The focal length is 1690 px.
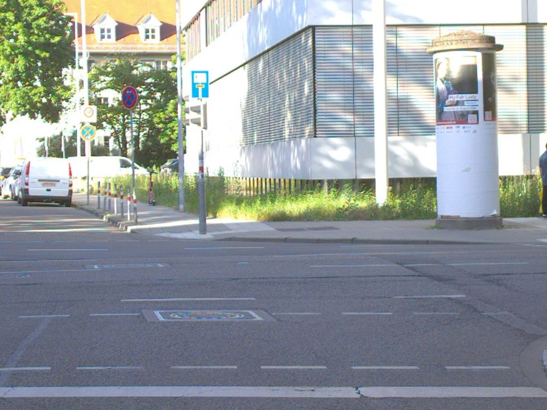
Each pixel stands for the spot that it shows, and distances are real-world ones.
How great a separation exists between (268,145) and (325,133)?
13.6 metres

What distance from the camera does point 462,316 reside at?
16893 mm

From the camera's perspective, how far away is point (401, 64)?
142ft

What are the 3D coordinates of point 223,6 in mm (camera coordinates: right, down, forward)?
(-2365, -9265, 79205)

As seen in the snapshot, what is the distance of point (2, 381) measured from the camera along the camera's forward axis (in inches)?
475

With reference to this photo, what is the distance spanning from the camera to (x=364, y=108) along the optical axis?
47162mm

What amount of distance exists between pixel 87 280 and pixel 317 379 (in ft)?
32.6

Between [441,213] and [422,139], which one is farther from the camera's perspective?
[422,139]

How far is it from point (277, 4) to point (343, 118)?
11542 millimetres

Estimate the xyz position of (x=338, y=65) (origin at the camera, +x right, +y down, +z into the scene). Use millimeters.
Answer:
(1817, -3878, 47066)

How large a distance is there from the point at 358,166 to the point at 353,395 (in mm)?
35692

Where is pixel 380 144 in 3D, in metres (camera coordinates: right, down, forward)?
(2.98, -1.67, 47.09)

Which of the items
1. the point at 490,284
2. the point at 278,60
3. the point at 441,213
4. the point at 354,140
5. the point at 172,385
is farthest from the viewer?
the point at 278,60

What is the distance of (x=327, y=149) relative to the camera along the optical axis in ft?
154

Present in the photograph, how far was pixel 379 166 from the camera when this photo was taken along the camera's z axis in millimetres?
47099

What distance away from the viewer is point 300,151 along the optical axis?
52811mm

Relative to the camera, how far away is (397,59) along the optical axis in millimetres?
43158

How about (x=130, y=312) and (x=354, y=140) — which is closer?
(x=130, y=312)

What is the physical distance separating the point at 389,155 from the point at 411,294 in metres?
27.9

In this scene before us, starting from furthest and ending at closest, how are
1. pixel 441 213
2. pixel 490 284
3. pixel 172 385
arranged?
pixel 441 213
pixel 490 284
pixel 172 385

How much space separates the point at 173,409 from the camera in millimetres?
10714

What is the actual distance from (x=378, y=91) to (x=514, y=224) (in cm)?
1159

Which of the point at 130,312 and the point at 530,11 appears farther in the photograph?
the point at 530,11
